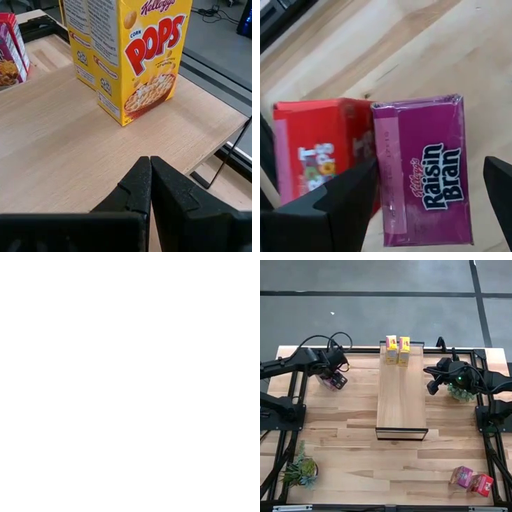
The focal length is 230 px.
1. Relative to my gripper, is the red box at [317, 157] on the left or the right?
left
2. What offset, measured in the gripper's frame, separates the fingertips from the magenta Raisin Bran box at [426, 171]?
left: 4 millimeters, down: 0 millimeters, back: 4 millimeters
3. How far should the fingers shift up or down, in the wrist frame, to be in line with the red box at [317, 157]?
up: 3 millimeters
